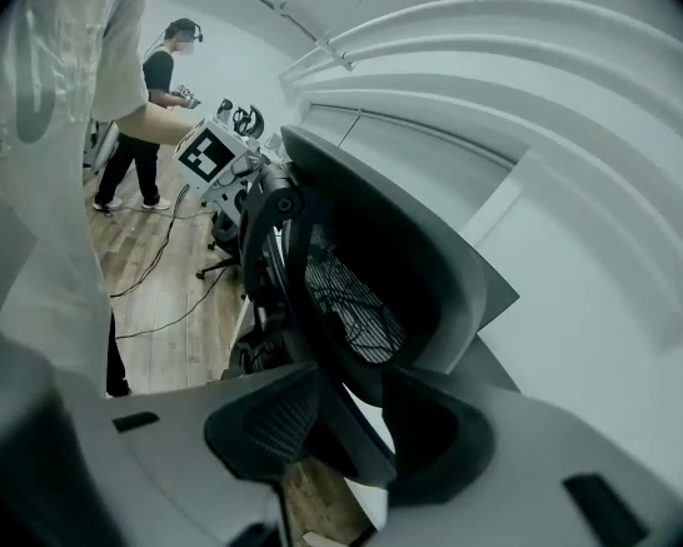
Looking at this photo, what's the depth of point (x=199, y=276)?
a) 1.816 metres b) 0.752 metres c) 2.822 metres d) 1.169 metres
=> d) 1.169 metres
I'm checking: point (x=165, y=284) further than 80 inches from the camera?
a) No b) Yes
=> a) No
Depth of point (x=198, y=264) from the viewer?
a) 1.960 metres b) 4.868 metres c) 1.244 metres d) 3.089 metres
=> c) 1.244 metres
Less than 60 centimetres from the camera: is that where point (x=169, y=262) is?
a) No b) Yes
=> a) No
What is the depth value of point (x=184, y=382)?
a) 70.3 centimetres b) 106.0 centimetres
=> a) 70.3 centimetres
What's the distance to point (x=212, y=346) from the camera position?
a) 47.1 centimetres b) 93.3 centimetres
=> b) 93.3 centimetres
